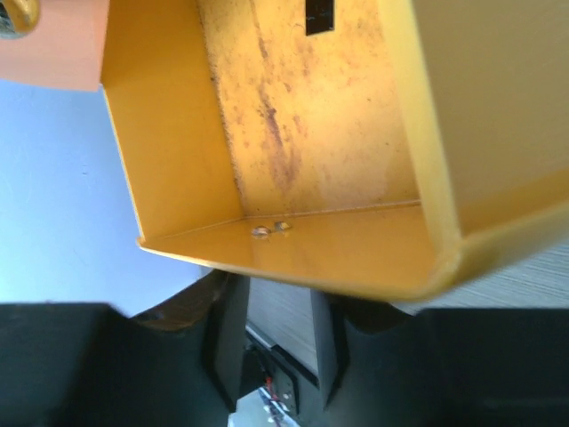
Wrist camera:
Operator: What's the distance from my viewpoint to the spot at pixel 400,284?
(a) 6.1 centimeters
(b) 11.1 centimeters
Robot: a
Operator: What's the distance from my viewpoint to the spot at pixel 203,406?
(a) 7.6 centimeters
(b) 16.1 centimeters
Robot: a
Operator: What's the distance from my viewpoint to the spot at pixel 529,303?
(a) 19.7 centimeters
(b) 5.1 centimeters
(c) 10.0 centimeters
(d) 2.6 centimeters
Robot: a
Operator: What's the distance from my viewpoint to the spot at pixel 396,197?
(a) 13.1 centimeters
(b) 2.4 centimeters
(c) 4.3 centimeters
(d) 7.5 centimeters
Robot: a
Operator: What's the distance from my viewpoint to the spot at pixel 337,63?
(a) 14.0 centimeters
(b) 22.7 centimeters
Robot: a
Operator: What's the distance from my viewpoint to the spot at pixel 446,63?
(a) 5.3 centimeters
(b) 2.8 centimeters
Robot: a
